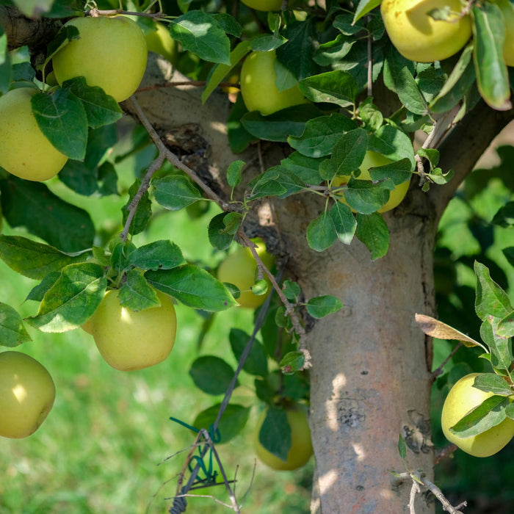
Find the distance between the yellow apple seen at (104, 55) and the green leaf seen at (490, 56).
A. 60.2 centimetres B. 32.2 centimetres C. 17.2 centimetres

B

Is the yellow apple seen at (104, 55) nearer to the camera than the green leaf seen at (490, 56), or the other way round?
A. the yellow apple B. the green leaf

B

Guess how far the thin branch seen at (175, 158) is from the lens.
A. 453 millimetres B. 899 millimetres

B

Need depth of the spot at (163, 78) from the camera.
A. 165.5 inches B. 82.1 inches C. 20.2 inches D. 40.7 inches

D

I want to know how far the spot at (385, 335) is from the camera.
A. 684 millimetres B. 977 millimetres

B

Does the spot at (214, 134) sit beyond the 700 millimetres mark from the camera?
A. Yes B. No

A

